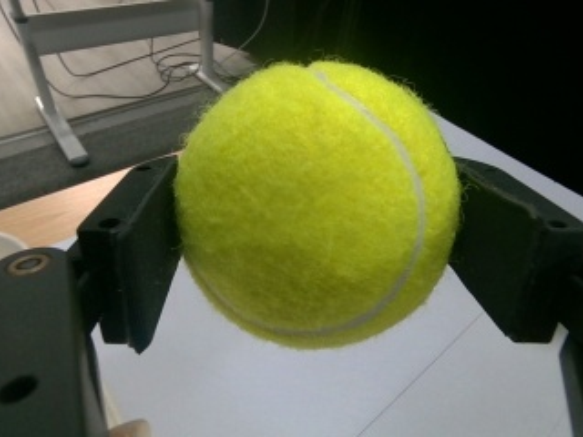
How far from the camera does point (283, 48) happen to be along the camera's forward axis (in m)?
1.91

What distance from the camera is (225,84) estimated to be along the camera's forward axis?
6.672 ft

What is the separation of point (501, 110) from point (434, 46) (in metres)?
0.32

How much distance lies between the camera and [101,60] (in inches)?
82.84

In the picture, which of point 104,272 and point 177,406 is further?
point 177,406

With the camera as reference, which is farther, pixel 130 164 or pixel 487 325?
pixel 130 164

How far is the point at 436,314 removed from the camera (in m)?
0.38

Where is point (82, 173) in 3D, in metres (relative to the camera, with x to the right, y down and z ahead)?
(-0.770, -0.165, 1.442)

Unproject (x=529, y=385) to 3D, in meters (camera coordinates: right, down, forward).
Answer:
(0.201, 0.141, 0.334)

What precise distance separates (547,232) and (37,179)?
163.6cm

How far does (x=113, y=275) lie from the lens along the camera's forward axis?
6.9 cm

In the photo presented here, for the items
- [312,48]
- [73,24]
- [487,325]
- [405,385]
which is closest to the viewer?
[405,385]

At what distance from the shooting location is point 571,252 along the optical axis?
0.07 m

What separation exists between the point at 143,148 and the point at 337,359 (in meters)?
1.49

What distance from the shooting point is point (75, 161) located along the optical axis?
144.3cm

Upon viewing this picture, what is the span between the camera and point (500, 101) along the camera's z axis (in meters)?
1.19

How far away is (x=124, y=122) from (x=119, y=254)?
6.058 feet

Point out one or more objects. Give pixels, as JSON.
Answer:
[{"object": "held ball", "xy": [314, 203]}]
